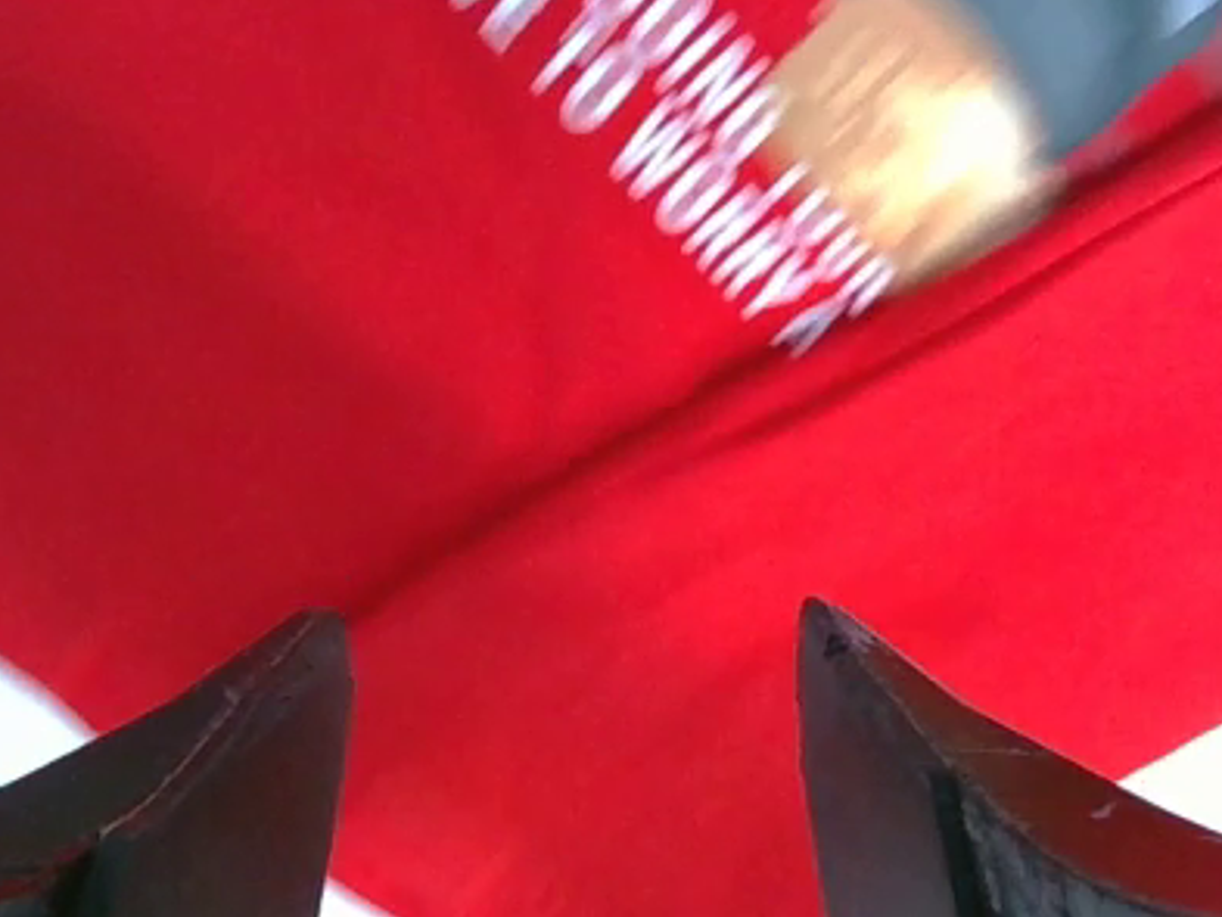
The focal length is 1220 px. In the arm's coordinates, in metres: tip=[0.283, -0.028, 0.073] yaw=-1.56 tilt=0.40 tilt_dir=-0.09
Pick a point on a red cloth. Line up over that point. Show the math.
Red cloth: at (175, 203)
Spot straight below the gripper: (556, 439)
Gap right in the image ≈ -0.056 m
Gap up in the image ≈ 0.043 m
Image right, in the arm's axes = (cos(yaw), sin(yaw)) = (cos(-1.56), sin(-1.56)) = (0.011, -1.000)
Image up, in the arm's axes = (-sin(yaw), cos(yaw)) = (1.000, 0.011)
Move = gap right × image right + gap up × image up = -0.056 × (0.011, -1.000) + 0.043 × (1.000, 0.011) = (0.042, 0.056) m
Goal = tip + move = (0.283, -0.028) + (0.042, 0.056) = (0.325, 0.028) m
Distance to move = √(0.042² + 0.056²) = 0.070 m
Already lined up (within 0.02 m)? 0.070 ≥ 0.02, so no
